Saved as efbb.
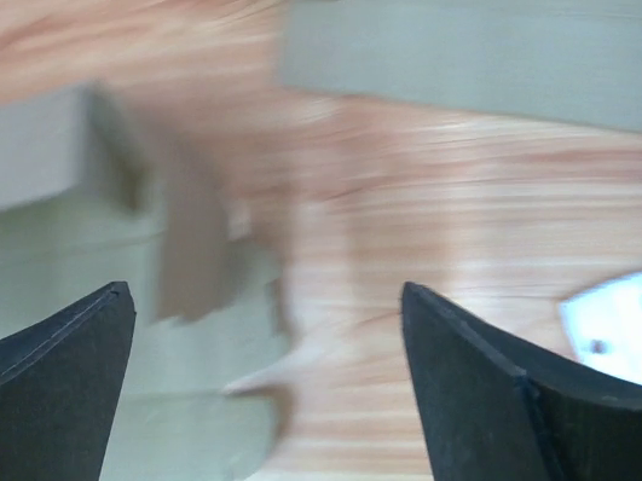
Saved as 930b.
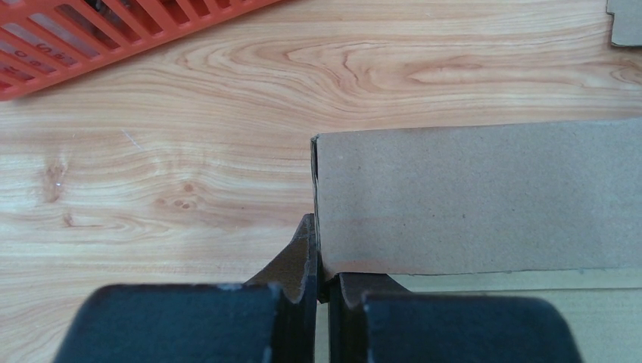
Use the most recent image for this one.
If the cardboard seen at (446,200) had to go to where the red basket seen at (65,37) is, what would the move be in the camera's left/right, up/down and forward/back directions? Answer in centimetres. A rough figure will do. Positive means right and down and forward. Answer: [-19, -9, 9]
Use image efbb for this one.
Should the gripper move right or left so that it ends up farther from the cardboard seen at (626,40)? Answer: left
